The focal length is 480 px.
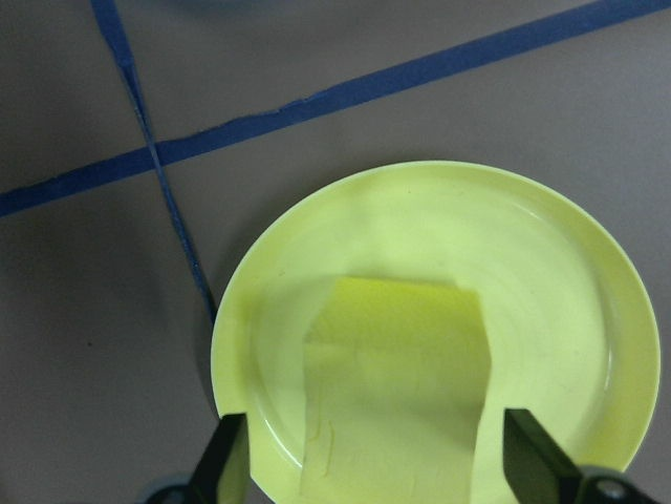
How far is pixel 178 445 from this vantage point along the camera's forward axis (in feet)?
0.827

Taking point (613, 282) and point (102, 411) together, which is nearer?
point (613, 282)

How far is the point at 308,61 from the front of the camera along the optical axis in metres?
0.204

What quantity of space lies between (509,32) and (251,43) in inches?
4.15

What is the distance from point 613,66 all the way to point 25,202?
0.870 feet

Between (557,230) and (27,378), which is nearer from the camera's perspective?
(557,230)

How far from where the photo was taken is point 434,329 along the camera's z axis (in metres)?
0.204

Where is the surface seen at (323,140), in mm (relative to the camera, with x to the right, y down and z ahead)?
(-7, -48, 209)

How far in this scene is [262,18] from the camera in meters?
0.201

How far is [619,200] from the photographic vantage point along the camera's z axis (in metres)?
0.206

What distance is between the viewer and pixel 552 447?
0.127 meters

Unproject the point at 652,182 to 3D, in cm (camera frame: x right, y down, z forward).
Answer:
(13.2, -2.9, 20.3)

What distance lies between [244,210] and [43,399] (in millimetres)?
151

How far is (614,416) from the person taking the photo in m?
0.214

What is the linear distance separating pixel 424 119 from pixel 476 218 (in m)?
0.047

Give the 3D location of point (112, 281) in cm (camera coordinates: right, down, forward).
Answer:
(-10.9, 1.5, 23.3)

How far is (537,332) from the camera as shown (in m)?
0.214

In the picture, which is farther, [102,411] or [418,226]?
[102,411]

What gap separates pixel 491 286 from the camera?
0.211 metres

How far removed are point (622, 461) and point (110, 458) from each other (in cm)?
25.1

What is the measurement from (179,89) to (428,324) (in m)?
0.147
